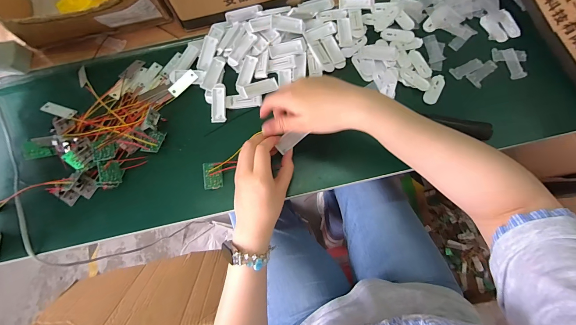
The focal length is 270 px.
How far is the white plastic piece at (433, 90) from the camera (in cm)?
40.8
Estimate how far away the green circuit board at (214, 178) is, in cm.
38.1
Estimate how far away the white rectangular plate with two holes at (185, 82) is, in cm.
41.3
